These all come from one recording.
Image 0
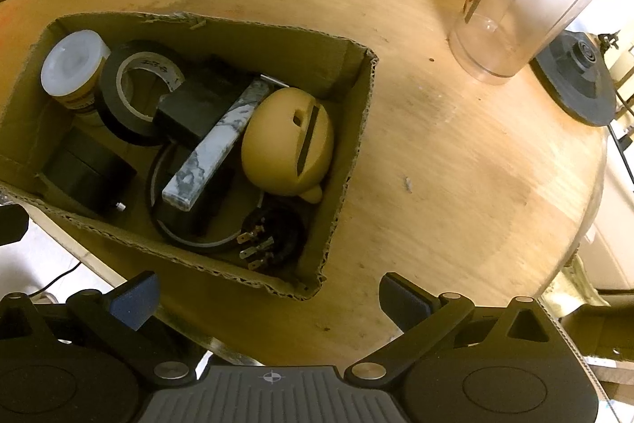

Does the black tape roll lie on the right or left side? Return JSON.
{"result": "left"}
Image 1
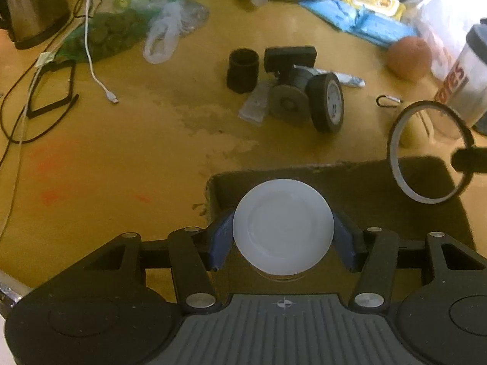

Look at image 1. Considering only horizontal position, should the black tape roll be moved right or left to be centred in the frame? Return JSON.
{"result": "left"}
